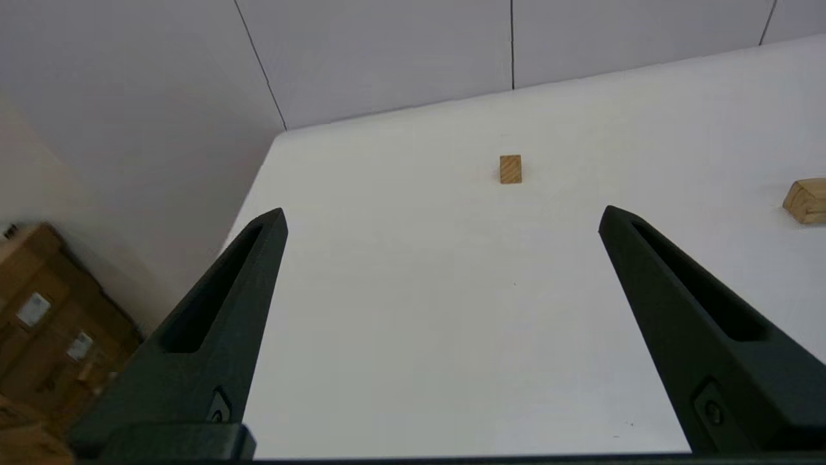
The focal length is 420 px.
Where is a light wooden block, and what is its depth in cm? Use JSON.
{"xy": [804, 202], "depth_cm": 37.1}
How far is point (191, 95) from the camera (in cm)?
68.8
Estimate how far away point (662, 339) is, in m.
0.094
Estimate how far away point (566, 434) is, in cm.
27.6
